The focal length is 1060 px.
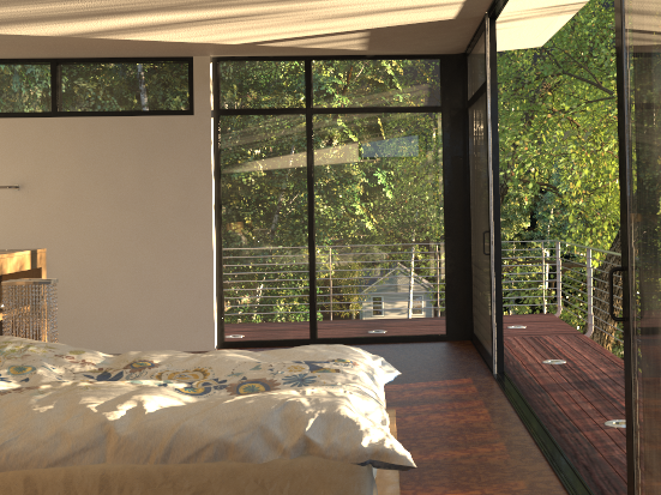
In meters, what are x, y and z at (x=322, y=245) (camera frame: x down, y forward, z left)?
(-0.02, 9.20, 0.07)

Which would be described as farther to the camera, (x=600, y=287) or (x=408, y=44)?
(x=600, y=287)

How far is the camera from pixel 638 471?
3113 mm

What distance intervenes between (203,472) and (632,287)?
1.37 meters

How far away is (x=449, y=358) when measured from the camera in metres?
8.15

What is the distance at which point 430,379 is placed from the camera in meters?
7.27

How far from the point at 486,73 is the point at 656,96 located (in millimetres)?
4528

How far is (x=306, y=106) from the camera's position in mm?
9151

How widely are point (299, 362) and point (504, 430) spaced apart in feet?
6.00

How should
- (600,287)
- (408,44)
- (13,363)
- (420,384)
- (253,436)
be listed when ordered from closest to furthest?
(253,436), (13,363), (420,384), (408,44), (600,287)

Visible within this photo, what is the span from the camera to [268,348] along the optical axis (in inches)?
362

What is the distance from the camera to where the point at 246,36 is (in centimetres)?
657

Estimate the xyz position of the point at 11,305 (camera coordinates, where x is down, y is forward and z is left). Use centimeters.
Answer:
(28, 566, 159)

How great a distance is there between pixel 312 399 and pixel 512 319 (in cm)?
742

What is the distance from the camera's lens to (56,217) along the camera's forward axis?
9188 millimetres

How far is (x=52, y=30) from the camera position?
552 cm

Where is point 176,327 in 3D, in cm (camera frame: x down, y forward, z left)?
(66, 918, 126)

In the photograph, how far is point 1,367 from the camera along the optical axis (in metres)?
4.12

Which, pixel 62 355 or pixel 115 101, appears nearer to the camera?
pixel 62 355

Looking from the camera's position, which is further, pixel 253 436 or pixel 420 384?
pixel 420 384

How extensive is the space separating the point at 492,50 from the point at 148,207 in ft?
11.1

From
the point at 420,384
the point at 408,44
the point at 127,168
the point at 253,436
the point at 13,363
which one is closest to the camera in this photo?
the point at 253,436

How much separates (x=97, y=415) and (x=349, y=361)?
1.20m
